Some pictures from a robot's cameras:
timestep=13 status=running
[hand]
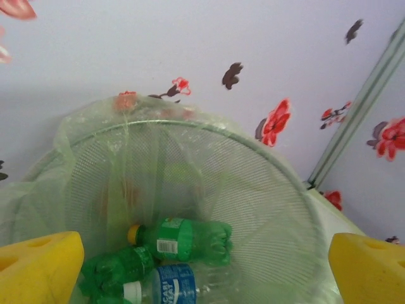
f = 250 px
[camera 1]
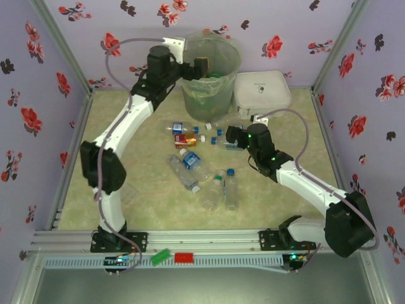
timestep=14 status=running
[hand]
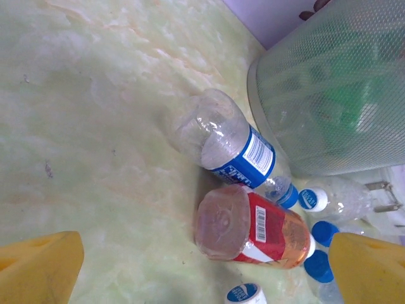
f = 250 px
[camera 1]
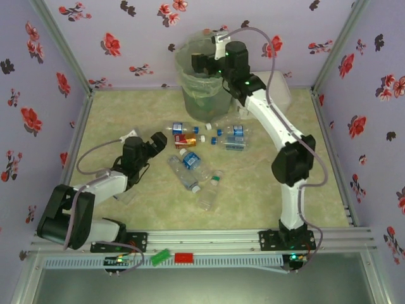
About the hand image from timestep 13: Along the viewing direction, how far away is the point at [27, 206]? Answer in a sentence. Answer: The depth of the point at [27, 206] is 18.7 centimetres.
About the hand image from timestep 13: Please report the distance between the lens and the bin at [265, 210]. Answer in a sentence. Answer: Relative to the camera, the bin at [265, 210] sits at a depth of 29.8 centimetres.
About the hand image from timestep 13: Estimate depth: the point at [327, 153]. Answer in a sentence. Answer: The point at [327, 153] lies at roughly 70.7 centimetres from the camera.
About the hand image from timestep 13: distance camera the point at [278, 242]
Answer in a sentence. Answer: The point at [278, 242] has a depth from the camera of 26.8 centimetres.
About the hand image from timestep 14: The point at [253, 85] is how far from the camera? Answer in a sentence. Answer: The point at [253, 85] appears at a camera distance of 33.8 centimetres.
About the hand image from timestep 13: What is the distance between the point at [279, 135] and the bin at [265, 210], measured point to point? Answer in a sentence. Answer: The 3D distance between the point at [279, 135] and the bin at [265, 210] comes to 28.1 centimetres.
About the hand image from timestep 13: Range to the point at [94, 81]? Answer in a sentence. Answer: The z-distance from the camera to the point at [94, 81] is 28.0 centimetres.
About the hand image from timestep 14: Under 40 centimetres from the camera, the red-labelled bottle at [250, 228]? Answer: Yes.
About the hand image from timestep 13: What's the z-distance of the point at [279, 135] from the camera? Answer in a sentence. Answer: The distance between the lens and the point at [279, 135] is 54.1 centimetres.
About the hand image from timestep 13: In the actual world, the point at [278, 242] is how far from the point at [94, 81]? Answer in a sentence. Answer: Taking depth into account, the point at [278, 242] and the point at [94, 81] are 27.1 centimetres apart.
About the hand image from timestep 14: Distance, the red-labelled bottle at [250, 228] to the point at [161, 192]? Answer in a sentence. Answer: The red-labelled bottle at [250, 228] and the point at [161, 192] are 7.6 centimetres apart.
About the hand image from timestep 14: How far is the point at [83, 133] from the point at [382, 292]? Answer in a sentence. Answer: Measured point to point, the point at [83, 133] and the point at [382, 292] are 17.9 centimetres apart.
